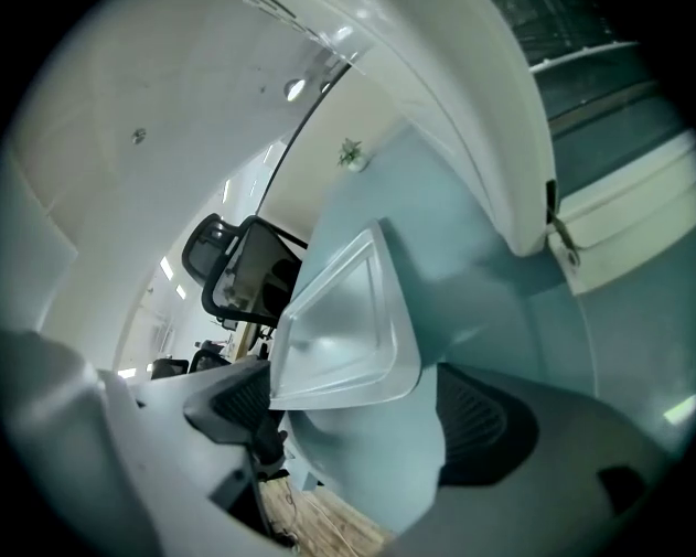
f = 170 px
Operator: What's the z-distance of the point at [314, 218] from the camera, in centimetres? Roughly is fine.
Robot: 83 cm.
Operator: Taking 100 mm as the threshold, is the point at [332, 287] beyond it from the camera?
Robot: Yes.
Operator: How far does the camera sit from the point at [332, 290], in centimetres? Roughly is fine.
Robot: 26 cm.
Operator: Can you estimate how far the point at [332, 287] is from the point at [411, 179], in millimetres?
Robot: 205 mm.
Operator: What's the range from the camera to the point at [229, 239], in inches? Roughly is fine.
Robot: 23 in.
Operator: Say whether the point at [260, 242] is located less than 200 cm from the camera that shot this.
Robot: Yes.
